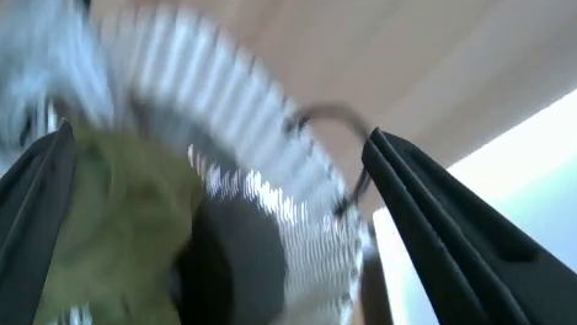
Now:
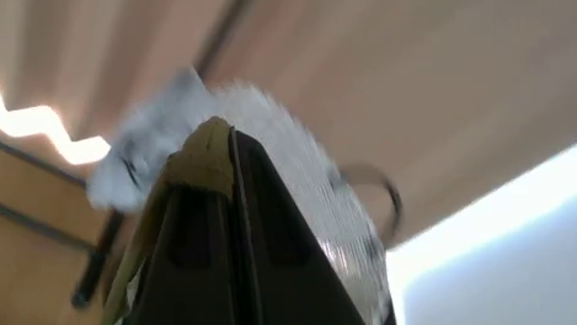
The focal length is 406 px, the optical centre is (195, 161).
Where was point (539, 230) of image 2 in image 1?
[553, 171]
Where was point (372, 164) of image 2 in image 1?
[351, 103]
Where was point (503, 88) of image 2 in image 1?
out of view
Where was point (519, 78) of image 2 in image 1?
out of view
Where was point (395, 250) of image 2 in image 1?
hidden
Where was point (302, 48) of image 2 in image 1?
out of view
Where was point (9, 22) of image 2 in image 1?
out of view
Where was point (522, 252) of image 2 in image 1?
[531, 199]
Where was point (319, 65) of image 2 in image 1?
out of view
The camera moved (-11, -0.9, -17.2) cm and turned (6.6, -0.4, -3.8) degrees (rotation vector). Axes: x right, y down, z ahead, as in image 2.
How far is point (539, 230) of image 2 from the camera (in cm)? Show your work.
Match in image 1: (553, 171)
Lens distortion: small
Without the rotation = (553, 171) rotated by (-6.6, 0.4, 3.8) degrees = (560, 243)
Shift in x = 560 - 539 = 21 px
Pixels from centre = 560 - 195 = 365 px
Depth = (focal length * move right - pixels from centre * move ahead) / shift = (406 * (-11) - 365 * (-17.2)) / 21 = (-4466 - (-6278)) / 21 = 1812 / 21 = 86.3 cm
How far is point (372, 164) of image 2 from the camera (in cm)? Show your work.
Match in image 1: (351, 103)
Lens distortion: small
Without the rotation = (351, 103) rotated by (-6.6, 0.4, 3.8) degrees = (355, 160)
Shift in x = 355 - 372 = -17 px
Pixels from centre = 355 - 195 = 160 px
Depth = (focal length * move right - pixels from centre * move ahead) / shift = (406 * (-11) - 160 * (-17.2)) / (-17) = (-4466 - (-2752)) / (-17) = -1714 / (-17) = 100.8 cm
